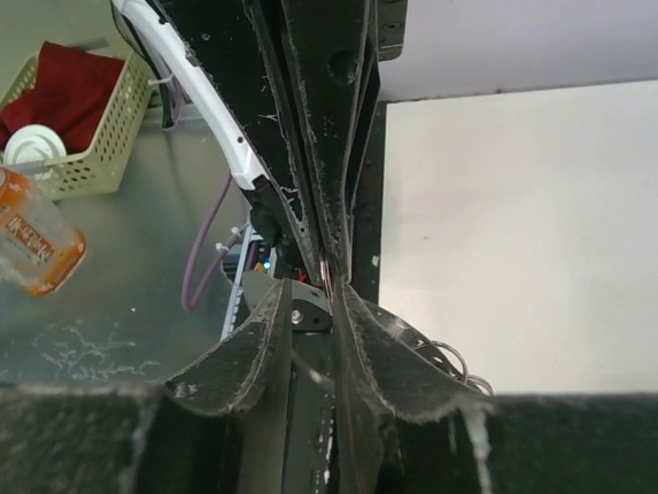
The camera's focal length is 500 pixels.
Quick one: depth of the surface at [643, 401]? ~3.4 cm
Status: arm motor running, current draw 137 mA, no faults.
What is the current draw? 137 mA
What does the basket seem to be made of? Plastic
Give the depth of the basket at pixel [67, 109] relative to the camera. ~74.0 cm
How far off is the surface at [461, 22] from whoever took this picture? ~64.6 cm
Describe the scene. A dark, scuffed robot arm runs down the middle of the view, with the gripper's dark fingers at the bottom edge. To the left is a dull grey-green surface with various items on it, and to the right is a large blank white area.
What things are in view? A basket holding a dark red cloth and a white round object, a clear bottle with an orange label, a black robot arm, a purple cable, a white board and dark gripper fingers.
